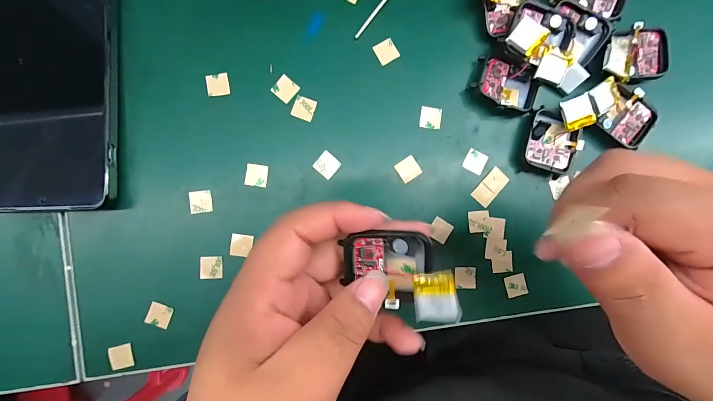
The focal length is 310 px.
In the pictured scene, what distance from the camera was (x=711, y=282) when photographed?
4.33 inches

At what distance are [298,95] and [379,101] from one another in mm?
58

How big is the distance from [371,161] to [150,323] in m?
0.191

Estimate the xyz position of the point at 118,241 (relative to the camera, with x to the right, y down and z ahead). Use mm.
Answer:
(-165, 28, 214)

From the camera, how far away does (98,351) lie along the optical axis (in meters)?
0.216

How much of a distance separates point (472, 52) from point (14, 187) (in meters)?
0.321

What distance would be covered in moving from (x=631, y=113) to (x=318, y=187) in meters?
0.234

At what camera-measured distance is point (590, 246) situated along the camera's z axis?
0.341ft

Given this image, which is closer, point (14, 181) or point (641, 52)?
point (14, 181)

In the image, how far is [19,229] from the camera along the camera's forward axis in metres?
0.210

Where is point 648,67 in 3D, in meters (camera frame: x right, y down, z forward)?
(0.214, -0.097, 0.227)

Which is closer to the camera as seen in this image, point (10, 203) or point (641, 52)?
point (10, 203)

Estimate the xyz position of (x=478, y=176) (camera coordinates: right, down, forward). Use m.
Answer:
(0.090, -0.018, 0.227)

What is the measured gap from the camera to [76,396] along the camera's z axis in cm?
76.7

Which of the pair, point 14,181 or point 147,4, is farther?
point 147,4

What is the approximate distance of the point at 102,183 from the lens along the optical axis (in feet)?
0.647

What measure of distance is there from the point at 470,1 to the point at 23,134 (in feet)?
1.013

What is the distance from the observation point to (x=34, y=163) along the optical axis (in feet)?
0.645

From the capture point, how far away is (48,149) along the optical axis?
0.194m

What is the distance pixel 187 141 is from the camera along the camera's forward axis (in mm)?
216

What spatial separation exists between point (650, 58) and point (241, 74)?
29.7cm
